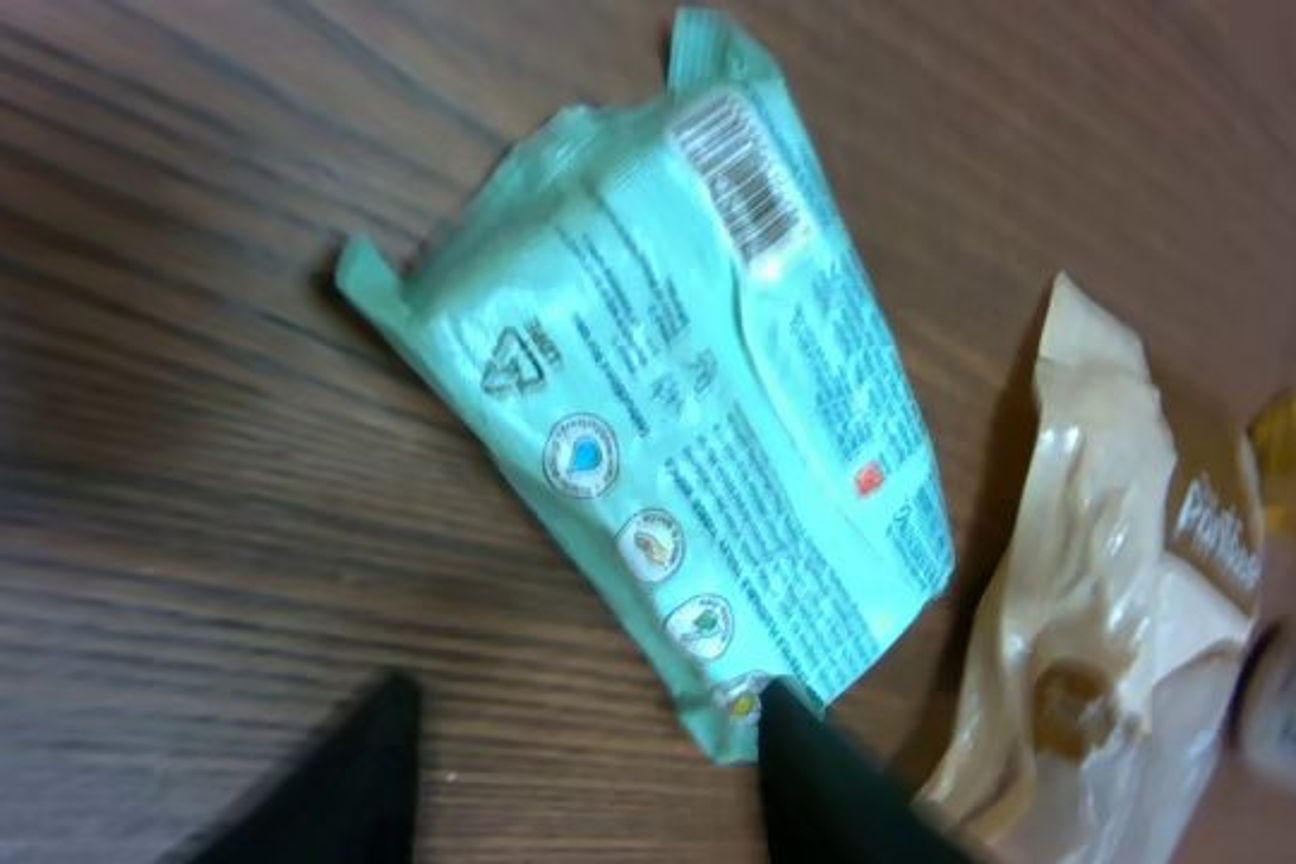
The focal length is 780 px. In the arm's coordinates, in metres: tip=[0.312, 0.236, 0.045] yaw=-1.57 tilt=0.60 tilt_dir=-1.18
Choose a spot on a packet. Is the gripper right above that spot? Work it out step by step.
Packet: at (639, 322)
Where the gripper would land: (457, 579)
Offset right in the image ≈ 0.020 m
Offset up in the image ≈ 0.045 m
Image right, in the arm's axes = (cos(yaw), sin(yaw)) = (cos(-1.57), sin(-1.57)) = (0.001, -1.000)
Image up, in the arm's axes = (-sin(yaw), cos(yaw)) = (1.000, 0.001)
Move = offset right × image right + offset up × image up = 0.020 × (0.001, -1.000) + 0.045 × (1.000, 0.001) = (0.045, -0.020) m
Goal = tip + move = (0.312, 0.236) + (0.045, -0.020) = (0.357, 0.216) m
Distance to move = √(0.045² + (-0.020)²) = 0.049 m
Lined up (within 0.02 m)? 0.049 ≥ 0.02, so no
